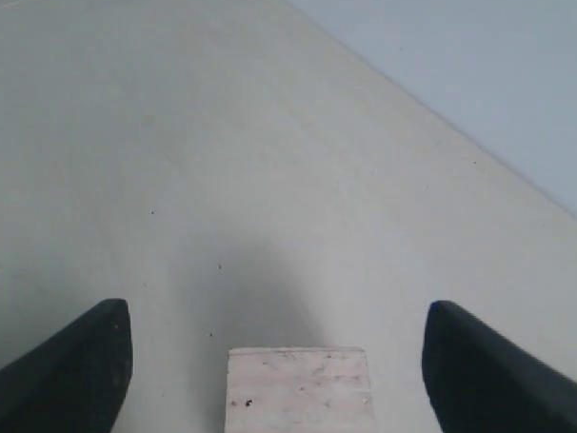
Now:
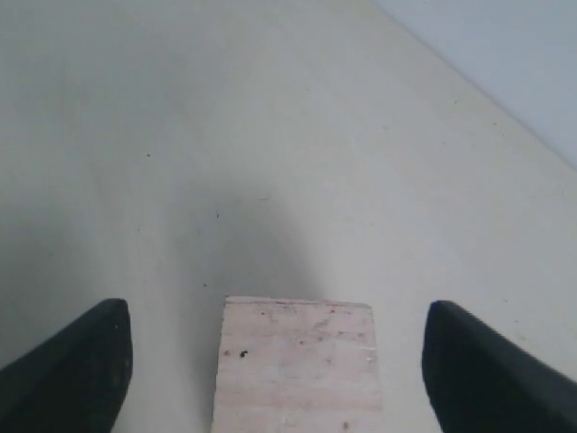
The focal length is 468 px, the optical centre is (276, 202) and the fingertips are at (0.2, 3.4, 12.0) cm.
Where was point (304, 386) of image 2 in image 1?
[305, 431]
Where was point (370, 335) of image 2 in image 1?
[365, 377]
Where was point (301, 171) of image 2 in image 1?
[296, 220]
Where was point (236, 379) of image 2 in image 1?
[243, 427]
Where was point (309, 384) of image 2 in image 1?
[310, 428]
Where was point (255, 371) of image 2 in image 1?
[260, 419]
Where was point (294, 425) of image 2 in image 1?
out of view
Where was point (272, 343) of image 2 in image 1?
[275, 390]
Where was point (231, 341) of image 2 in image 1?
[237, 391]
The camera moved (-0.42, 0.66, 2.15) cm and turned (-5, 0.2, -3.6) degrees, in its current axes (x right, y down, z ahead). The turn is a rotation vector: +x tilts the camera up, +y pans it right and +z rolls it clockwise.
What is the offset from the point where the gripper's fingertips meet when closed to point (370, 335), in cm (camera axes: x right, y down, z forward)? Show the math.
Match in image 1: (365, 377)
Lens distortion: small
With the camera's turn undone = (365, 377) rotated by (5, -0.2, 3.6) degrees = (351, 337)
Disparity in x = 351 - 370 = -19 px
Pixels from centre = 351 - 276 = 75 px
Depth = (focal length · move right - pixels from centre · move ahead) / disparity = (468 · (-0.42) - 75 · 2.15) / (-19) = (-196.56 - 161.25) / (-19) = -357.81 / (-19) = 18.8 cm
Right of the camera = (x - centre x) · depth / focal length = (370 - 276) · 18.8 / 468 = 3.8 cm
Down from the camera = (y - centre y) · depth / focal length = (335 - 202) · 18.8 / 468 = 5.3 cm
From the fingertips = (right, down, depth) - fingertips = (3.8, 5.3, 18.8) - (0.2, 3.4, 12.0) = (3.6, 1.9, 6.8) cm
Would closing now pinch that exact spot? no
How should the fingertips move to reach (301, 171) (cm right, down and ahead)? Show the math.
Match in image 1: (296, 220)
Lens distortion: small
With the camera's turn undone = (296, 220) rotated by (5, -0.2, 3.6) degrees = (294, 180)
Disparity in y = 180 - 171 = 9 px, too small to triangulate
Estimated depth ≈ 31.4 cm
Right of the camera = (x - centre x) · depth / focal length = (301 - 276) · 31.4 / 468 = 1.7 cm
Down from the camera = (y - centre y) · depth / focal length = (171 - 202) · 31.4 / 468 = -2.1 cm
From the fingertips = (right, down, depth) - fingertips = (1.7, -2.1, 31.4) - (0.2, 3.4, 12.0) = (1.5, -5.5, 19.4) cm
Would closing now pinch that exact spot? no
